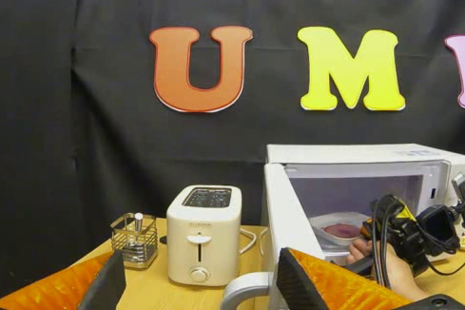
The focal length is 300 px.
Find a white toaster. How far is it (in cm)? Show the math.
Location: (203, 211)
Opposite edges: (166, 236), (239, 236)
Size in pixels = 239 − 166 = 73 px
True size ≈ 10.9 cm
Depth = focal length × true size ÷ size in pixels = 300 × 10.9 ÷ 73 = 44.8 cm
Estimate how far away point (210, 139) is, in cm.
84.9
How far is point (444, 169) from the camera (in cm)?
40.9
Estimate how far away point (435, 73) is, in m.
0.766
